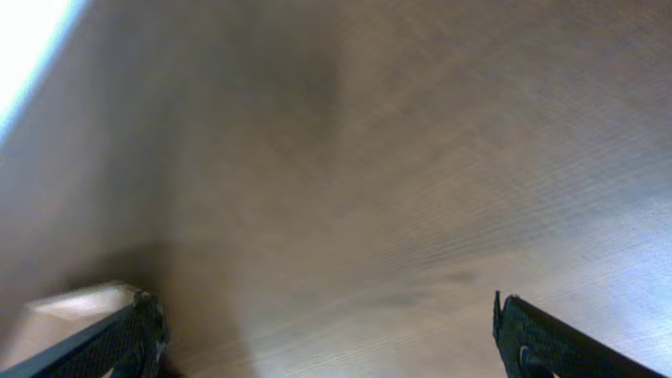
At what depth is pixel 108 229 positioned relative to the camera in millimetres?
404

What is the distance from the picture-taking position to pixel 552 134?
0.21 m

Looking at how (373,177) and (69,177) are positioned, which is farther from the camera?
(69,177)

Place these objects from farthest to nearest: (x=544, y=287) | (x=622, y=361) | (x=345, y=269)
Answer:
(x=345, y=269) → (x=544, y=287) → (x=622, y=361)

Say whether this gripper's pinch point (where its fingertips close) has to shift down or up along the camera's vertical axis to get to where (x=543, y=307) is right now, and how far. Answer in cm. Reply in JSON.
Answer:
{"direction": "down", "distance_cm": 4.6}

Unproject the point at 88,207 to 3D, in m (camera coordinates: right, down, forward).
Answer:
(-0.299, 0.024, 0.414)

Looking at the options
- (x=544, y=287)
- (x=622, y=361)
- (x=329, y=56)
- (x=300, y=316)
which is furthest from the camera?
(x=300, y=316)

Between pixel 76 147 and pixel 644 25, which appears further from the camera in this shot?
pixel 76 147

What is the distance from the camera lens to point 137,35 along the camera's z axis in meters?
0.34

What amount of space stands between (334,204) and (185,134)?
6.63 inches

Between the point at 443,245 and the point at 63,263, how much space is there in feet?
1.62

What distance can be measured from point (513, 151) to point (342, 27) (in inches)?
5.94

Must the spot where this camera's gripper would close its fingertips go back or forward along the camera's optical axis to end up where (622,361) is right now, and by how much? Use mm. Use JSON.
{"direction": "back", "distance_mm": 35}

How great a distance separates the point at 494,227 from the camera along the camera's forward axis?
9.23 inches

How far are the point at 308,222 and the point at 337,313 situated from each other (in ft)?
0.27

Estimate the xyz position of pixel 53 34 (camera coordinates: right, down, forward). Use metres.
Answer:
(-0.319, -0.175, 0.384)

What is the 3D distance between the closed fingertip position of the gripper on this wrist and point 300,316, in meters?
0.23

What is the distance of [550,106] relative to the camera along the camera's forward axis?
21.1cm

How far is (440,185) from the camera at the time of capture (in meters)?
0.24

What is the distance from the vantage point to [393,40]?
0.795ft

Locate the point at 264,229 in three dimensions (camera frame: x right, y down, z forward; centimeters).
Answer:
(-6.3, 3.8, 31.2)

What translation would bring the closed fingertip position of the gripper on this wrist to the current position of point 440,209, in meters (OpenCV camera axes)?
(0.078, -0.019, 0.152)

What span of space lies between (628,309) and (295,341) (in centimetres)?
25.3

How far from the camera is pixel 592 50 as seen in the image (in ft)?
0.65

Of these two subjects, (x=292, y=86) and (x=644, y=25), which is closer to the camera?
(x=644, y=25)

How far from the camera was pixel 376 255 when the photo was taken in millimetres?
272

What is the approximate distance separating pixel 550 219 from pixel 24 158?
608 millimetres
